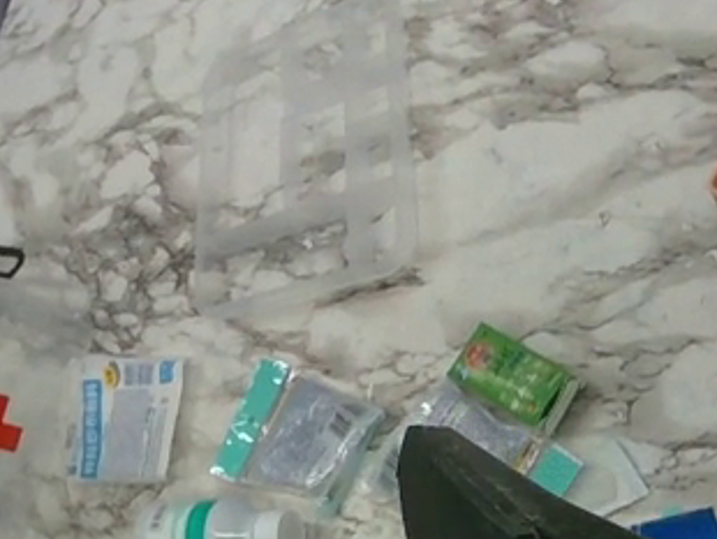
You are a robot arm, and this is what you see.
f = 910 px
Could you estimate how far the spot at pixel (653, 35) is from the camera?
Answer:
approx. 52.5 cm
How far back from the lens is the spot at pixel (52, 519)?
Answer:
approx. 62.0 cm
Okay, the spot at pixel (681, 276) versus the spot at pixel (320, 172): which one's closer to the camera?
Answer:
the spot at pixel (681, 276)
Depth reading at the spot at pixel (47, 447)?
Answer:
approx. 64.8 cm
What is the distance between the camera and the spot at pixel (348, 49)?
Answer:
approx. 63.9 cm
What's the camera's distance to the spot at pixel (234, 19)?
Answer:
approx. 71.4 cm
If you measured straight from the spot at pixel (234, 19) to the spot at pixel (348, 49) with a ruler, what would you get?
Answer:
approx. 12.4 cm
